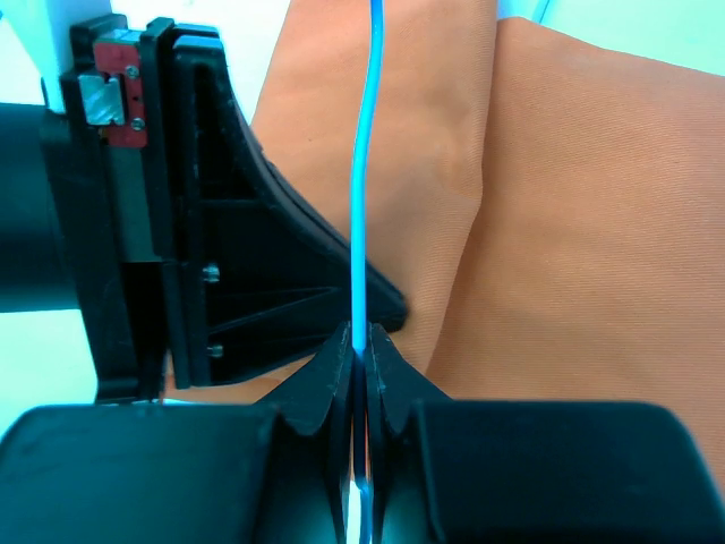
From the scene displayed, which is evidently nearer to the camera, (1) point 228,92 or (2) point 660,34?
(1) point 228,92

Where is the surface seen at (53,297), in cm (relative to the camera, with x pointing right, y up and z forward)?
(-8.3, -0.7, 12.1)

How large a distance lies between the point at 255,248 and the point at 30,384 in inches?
13.59

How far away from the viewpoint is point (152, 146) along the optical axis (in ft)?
0.332

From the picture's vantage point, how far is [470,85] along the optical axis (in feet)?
0.746

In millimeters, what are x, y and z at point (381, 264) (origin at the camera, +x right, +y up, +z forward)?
(11, 3, 208)

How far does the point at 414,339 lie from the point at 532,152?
12.4 cm

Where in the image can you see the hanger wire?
(359, 172)

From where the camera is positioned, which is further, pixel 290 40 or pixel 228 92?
pixel 290 40

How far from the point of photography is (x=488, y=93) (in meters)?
0.228

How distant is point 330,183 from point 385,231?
6.3cm

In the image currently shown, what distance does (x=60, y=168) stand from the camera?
97mm

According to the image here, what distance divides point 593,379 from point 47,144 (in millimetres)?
228

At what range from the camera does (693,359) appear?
0.199m

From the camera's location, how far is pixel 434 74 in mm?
241

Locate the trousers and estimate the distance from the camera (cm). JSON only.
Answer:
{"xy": [589, 227], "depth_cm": 22.0}

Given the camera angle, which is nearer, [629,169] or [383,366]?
[383,366]

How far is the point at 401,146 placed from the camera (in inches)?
9.79

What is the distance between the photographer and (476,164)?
0.722 feet
